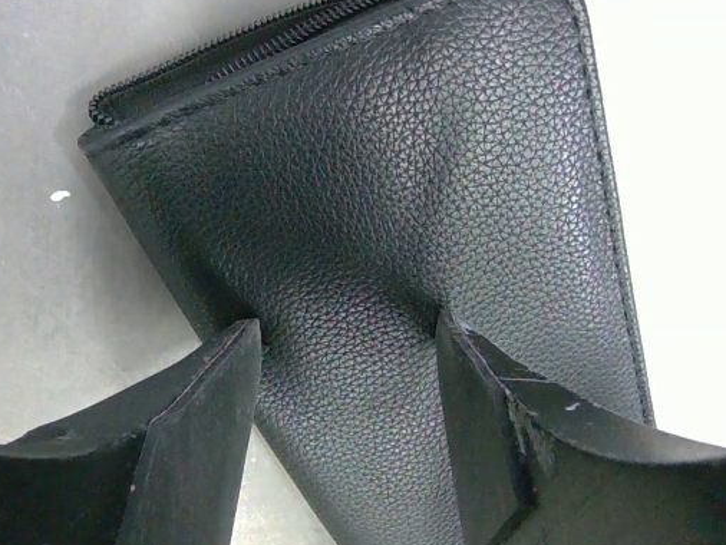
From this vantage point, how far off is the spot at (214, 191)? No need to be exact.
5in
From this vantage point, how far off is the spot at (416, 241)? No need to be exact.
5in
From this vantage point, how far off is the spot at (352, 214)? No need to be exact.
5in
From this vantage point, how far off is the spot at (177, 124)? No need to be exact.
5in
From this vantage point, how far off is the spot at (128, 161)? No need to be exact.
5in
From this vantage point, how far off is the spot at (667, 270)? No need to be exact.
11in
